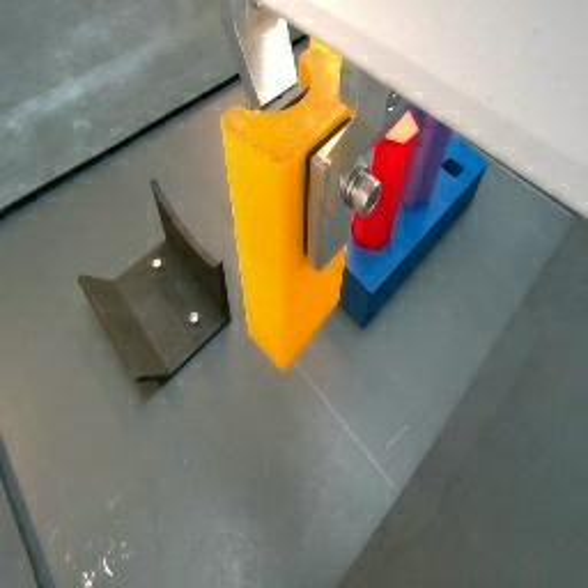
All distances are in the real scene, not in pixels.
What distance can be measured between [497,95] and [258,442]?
0.308m

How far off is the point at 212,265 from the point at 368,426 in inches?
7.38

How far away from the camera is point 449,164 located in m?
0.447

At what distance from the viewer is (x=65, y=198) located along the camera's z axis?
18.62 inches

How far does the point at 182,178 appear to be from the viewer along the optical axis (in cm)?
49.3

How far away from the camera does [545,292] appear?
38.7 cm

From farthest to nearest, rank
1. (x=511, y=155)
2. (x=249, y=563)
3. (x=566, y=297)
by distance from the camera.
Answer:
1. (x=566, y=297)
2. (x=249, y=563)
3. (x=511, y=155)

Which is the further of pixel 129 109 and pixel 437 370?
pixel 129 109

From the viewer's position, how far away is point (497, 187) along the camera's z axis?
1.623 ft

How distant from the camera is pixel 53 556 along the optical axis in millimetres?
289

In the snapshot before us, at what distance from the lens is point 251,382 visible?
360 mm

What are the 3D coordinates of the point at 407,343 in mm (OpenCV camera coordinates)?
(129, 40, 382)

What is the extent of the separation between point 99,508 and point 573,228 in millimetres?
575

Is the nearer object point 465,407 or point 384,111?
point 384,111

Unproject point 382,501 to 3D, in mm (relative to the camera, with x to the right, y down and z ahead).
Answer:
(83, 136, 311)

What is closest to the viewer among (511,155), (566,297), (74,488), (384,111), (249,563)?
(511,155)

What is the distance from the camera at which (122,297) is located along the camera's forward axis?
0.394 m

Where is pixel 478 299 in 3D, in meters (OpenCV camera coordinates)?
(0.220, 0.005, 0.409)

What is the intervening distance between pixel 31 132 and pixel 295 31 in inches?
17.41

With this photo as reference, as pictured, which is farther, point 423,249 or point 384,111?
point 423,249

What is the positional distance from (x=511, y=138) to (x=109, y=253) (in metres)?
0.450

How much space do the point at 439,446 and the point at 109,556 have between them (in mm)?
289

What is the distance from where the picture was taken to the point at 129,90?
0.517 meters
